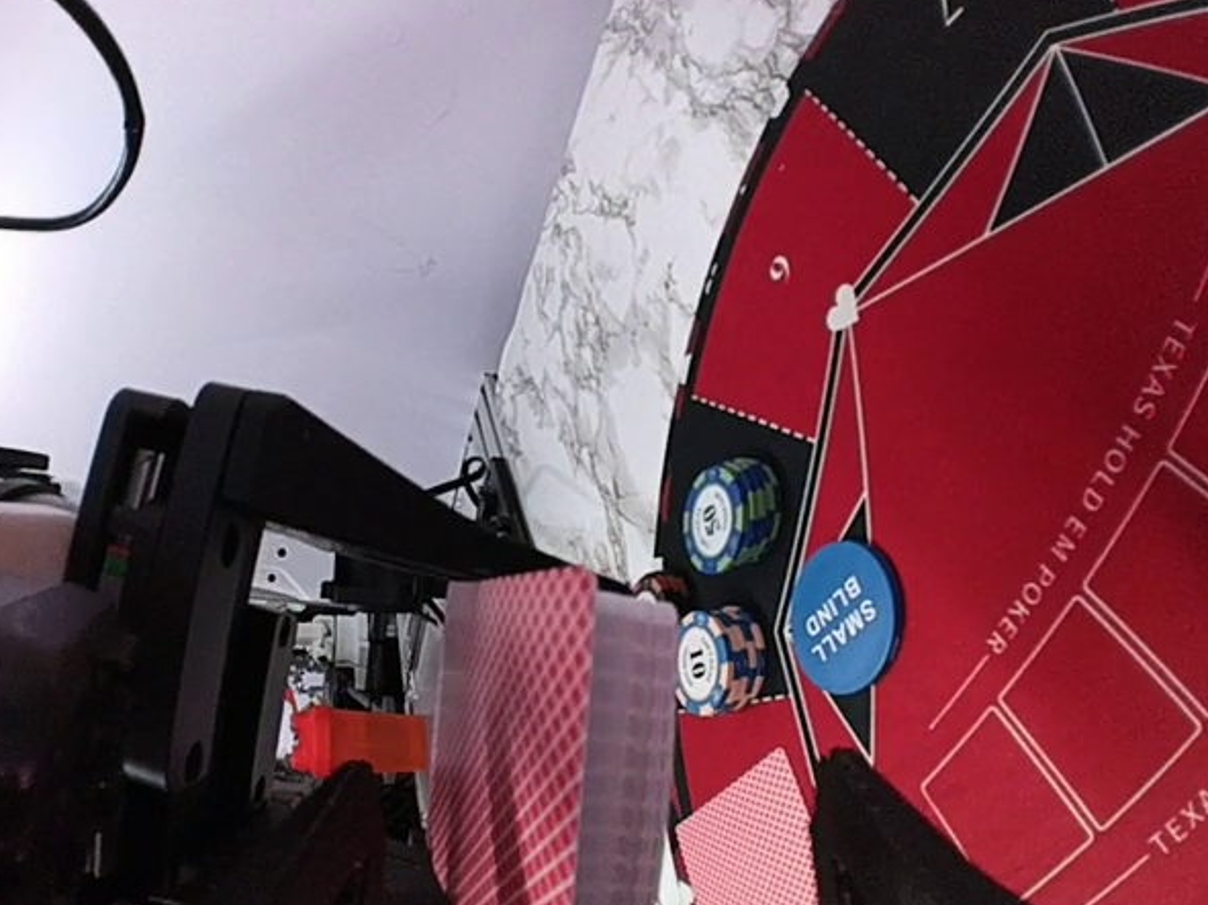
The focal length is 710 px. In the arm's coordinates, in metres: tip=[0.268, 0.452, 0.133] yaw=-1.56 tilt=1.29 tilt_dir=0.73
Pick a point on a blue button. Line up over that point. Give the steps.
Blue button: at (847, 607)
Going straight down, the gripper lands at: (600, 796)
Offset right in the picture ≈ -0.065 m, after correcting for the viewing angle (in raw pixels, the point is right of the landing spot)
Offset up in the picture ≈ 0.038 m
Picture right, in the arm's axes = (cos(yaw), sin(yaw)) = (cos(-1.56), sin(-1.56)) = (0.011, -1.000)
Picture up, in the arm's axes = (-sin(yaw), cos(yaw)) = (1.000, 0.011)
Move = offset right × picture right + offset up × picture up = -0.065 × (0.011, -1.000) + 0.038 × (1.000, 0.011) = (0.037, 0.065) m
Goal = tip + move = (0.268, 0.452) + (0.037, 0.065) = (0.305, 0.517) m
Distance to move = √(0.037² + 0.065²) = 0.075 m
Lined up already (within 0.02 m)? 0.075 ≥ 0.02, so no
